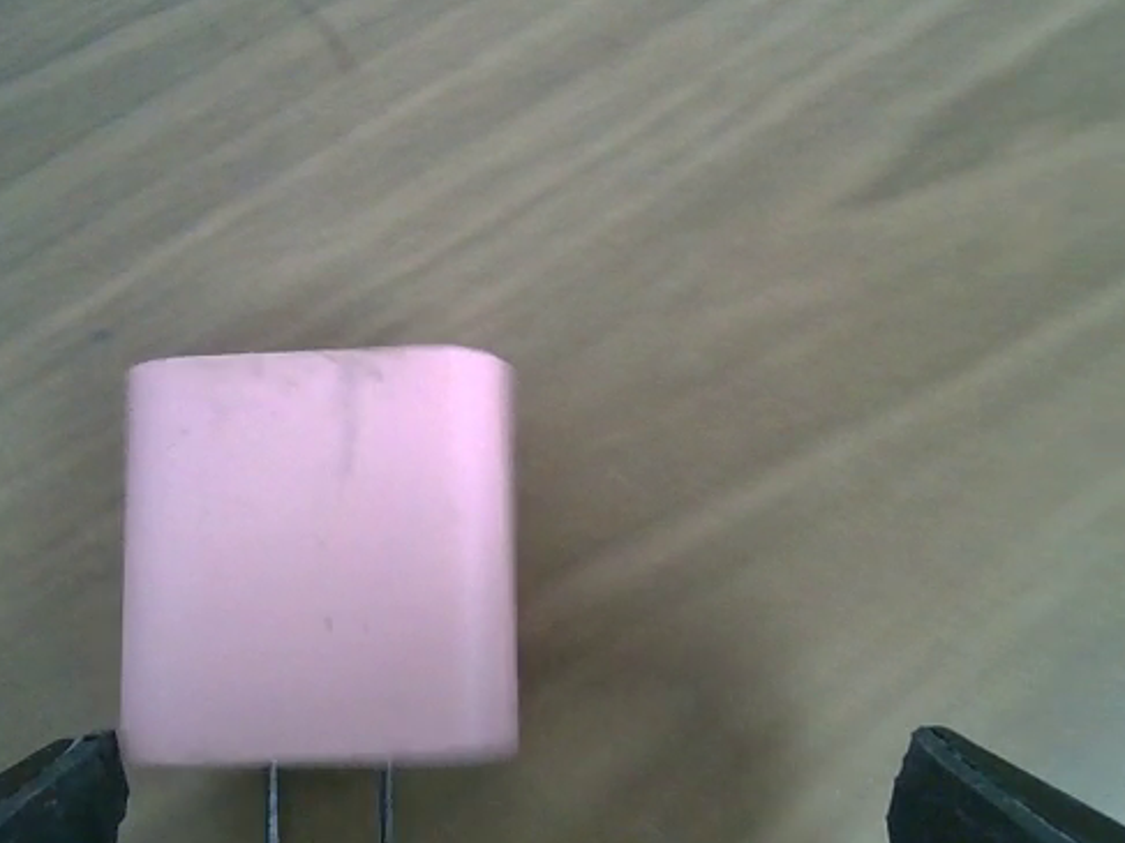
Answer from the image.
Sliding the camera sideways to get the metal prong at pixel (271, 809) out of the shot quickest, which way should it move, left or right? right
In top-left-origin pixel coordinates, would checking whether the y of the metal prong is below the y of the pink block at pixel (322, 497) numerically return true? no
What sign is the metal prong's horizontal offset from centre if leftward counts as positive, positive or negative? positive
